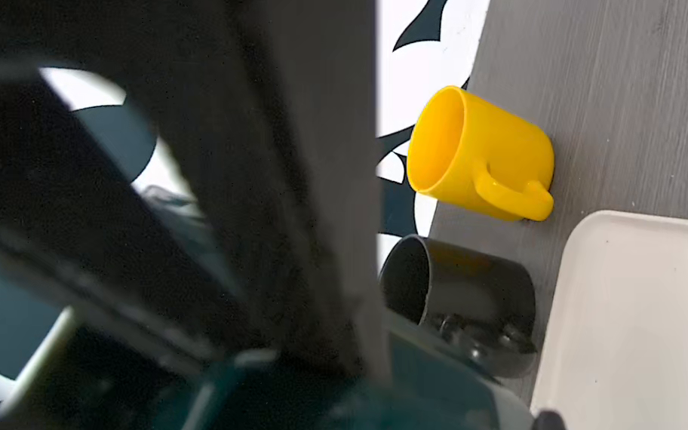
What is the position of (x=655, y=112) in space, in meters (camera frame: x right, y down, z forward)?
(0.210, -0.064, 0.299)

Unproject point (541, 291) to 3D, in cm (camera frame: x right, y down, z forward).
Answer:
(15.0, 5.6, 37.1)

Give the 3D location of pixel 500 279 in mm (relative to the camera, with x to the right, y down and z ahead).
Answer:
(117, 46, 370)

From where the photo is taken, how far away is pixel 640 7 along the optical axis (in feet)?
1.079

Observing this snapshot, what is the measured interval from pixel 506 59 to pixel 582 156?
17.5 cm

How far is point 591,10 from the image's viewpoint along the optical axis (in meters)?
0.382

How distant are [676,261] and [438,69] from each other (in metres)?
0.384

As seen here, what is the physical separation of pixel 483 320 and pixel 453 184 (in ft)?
0.303

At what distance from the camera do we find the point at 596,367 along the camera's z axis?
30.6 centimetres

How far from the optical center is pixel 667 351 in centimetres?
26.0

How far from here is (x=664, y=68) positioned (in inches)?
11.72

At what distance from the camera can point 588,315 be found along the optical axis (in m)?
0.318

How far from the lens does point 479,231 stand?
0.468m

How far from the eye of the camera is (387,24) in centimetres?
56.7

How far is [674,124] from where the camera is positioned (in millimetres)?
283
